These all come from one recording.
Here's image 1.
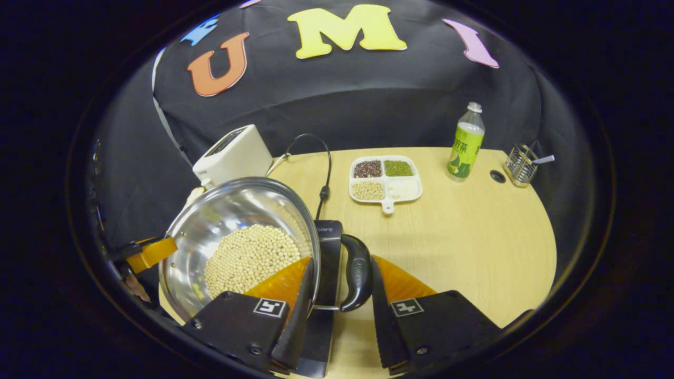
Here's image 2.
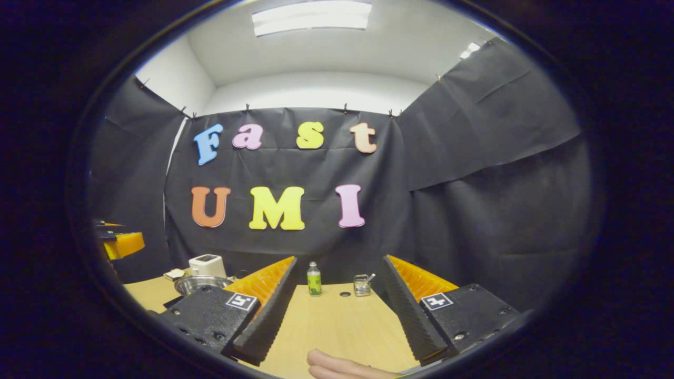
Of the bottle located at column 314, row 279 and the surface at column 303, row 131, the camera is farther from the surface at column 303, row 131.
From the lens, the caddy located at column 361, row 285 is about 26.1 in away.
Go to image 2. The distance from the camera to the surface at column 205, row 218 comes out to 33.0 in.
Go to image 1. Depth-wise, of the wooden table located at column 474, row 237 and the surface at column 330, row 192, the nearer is the wooden table located at column 474, row 237.
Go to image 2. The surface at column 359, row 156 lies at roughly 46.6 in from the camera.
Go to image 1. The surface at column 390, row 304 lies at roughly 2.6 in from the camera.
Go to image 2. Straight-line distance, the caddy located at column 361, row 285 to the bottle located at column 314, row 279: 8.5 in.
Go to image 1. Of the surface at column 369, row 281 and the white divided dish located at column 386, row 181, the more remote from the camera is the white divided dish located at column 386, row 181.
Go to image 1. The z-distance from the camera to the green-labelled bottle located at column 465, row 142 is 10.3 in.
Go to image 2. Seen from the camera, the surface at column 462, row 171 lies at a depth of 26.4 in.
